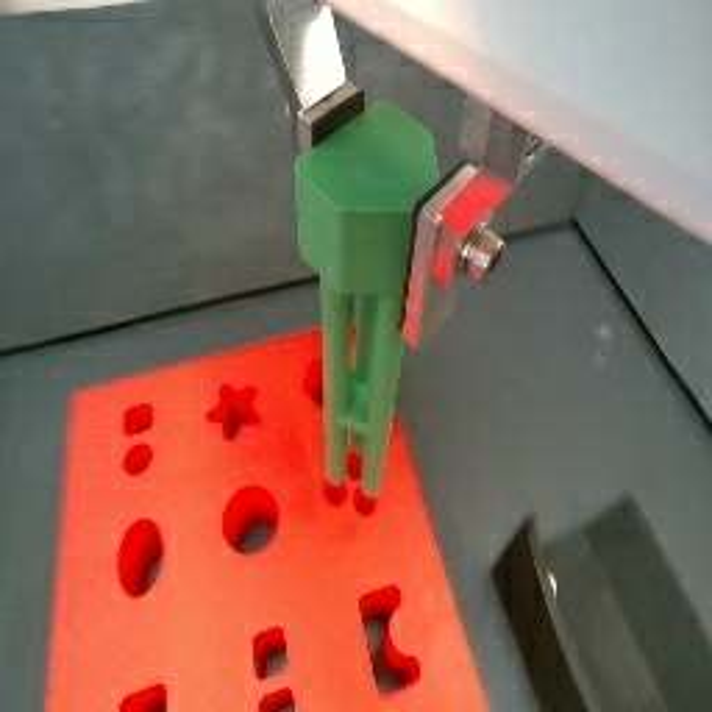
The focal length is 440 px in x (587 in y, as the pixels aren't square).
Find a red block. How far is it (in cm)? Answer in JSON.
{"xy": [168, 596], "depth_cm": 25.8}
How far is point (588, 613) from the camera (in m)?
0.301
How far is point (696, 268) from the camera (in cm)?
42.7
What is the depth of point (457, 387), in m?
0.397
